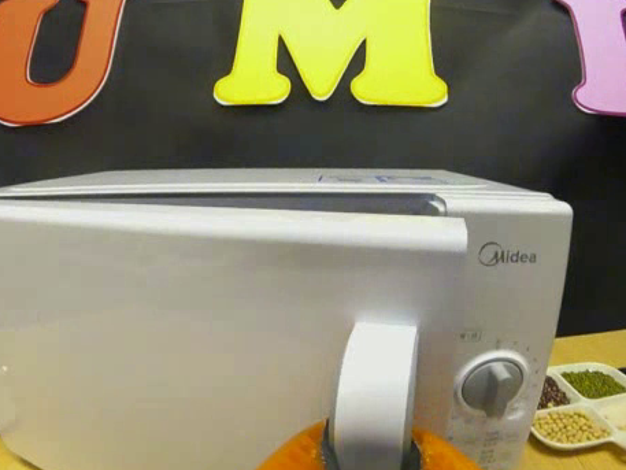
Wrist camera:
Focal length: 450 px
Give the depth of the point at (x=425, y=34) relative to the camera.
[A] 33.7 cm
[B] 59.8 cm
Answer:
[B]
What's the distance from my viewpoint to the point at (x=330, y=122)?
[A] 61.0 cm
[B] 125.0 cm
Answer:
[A]
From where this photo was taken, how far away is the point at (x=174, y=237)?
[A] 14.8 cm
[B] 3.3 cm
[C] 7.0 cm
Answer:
[A]
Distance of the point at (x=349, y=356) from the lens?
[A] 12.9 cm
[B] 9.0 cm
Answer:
[A]
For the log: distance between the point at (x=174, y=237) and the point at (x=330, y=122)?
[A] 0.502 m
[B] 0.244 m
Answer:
[A]
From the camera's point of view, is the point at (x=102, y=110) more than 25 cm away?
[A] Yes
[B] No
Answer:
[A]
